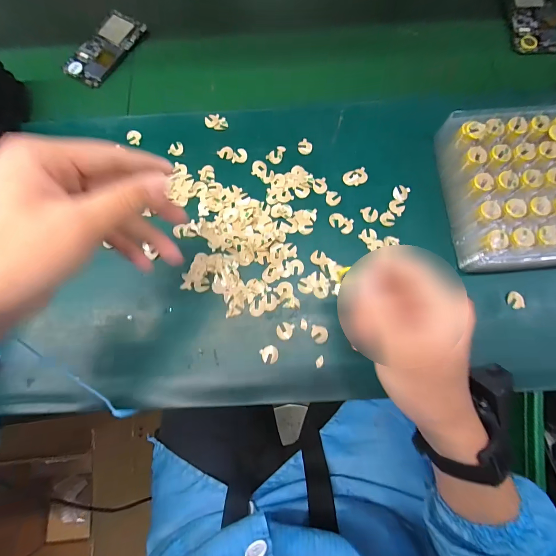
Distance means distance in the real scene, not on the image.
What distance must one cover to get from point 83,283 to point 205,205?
162mm

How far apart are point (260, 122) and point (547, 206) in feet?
1.070

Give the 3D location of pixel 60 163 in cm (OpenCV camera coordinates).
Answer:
(-13.0, -6.9, 18.6)

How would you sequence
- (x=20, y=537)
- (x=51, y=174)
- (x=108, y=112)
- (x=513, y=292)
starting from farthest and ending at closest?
(x=20, y=537) → (x=108, y=112) → (x=513, y=292) → (x=51, y=174)

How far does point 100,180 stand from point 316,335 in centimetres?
23.9

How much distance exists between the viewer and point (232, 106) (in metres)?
0.401

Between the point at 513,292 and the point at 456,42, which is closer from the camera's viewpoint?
the point at 513,292

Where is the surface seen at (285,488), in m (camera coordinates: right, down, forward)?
(0.011, 0.272, 0.408)

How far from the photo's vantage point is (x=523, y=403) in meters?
0.461

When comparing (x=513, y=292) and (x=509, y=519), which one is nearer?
(x=509, y=519)

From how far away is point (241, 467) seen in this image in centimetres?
43.1

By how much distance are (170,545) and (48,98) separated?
0.598 m

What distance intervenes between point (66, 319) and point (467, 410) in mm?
396

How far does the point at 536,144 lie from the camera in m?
0.313

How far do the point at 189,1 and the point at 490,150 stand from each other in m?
0.559

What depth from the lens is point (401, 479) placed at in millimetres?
405

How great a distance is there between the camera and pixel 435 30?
0.474 metres

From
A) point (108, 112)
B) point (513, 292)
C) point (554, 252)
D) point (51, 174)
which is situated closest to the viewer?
point (51, 174)

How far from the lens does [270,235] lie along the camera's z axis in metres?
0.355

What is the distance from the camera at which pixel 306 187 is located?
36.7 centimetres

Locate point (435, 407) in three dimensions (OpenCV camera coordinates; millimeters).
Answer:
(109, 90, 216)

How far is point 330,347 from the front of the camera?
329mm

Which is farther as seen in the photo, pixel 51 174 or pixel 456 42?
pixel 456 42
